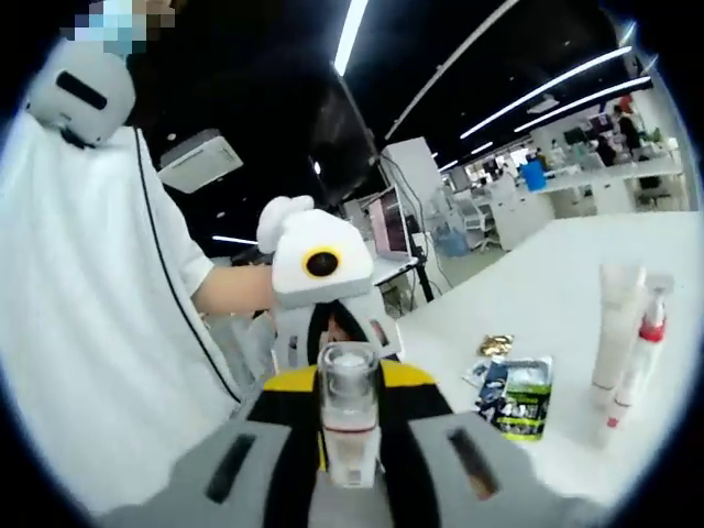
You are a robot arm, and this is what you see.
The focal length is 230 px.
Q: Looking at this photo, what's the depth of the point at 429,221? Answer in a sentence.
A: The camera is separated from the point at 429,221 by 169.7 inches.
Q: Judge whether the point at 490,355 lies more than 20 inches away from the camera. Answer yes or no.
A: no
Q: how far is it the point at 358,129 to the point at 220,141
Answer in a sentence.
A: The point at 358,129 and the point at 220,141 are 87.0 inches apart.
